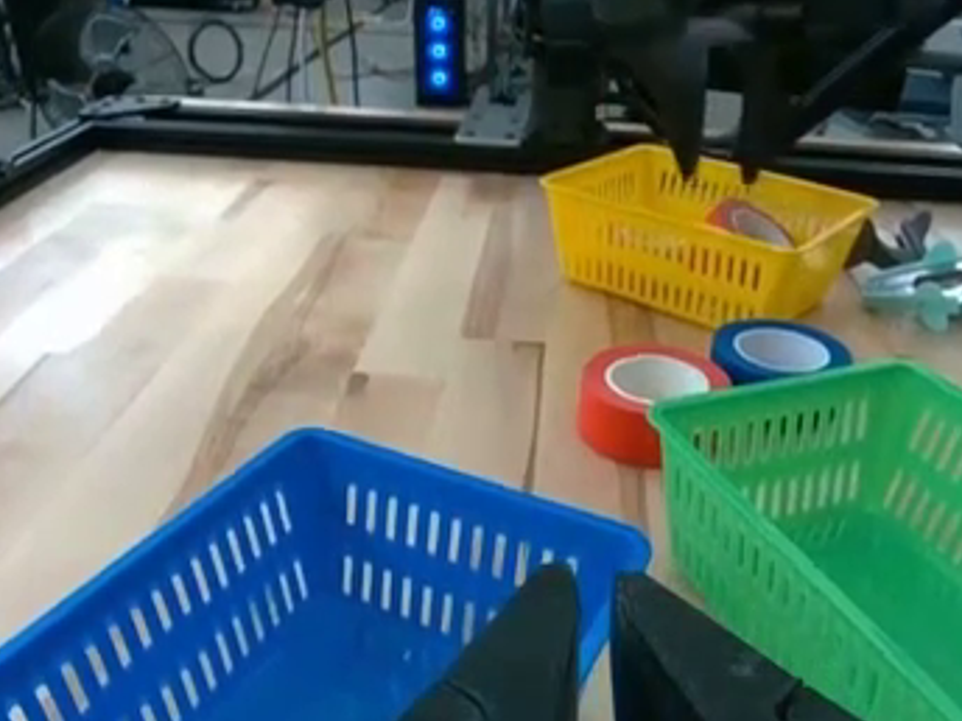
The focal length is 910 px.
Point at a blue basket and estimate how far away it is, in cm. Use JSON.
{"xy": [244, 649], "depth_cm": 26.6}
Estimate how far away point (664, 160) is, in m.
0.585
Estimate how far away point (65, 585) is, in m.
0.304
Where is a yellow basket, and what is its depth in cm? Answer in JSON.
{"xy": [644, 250], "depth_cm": 49.7}
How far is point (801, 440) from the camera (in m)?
0.330
